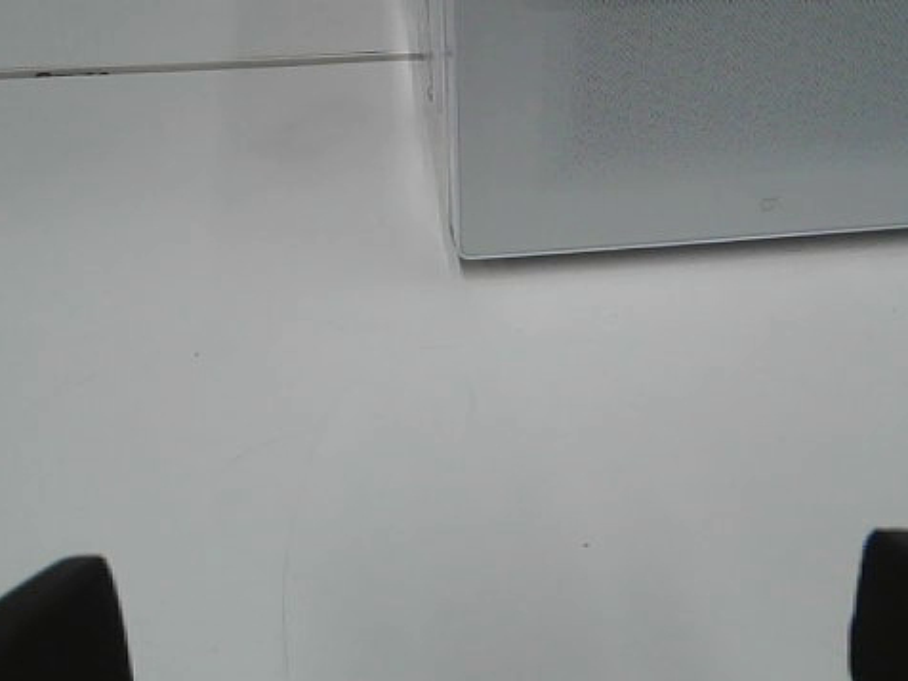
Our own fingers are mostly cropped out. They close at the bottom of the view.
Does the microwave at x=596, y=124 lie closer than 900 millimetres to the tips of the claw?
Yes.
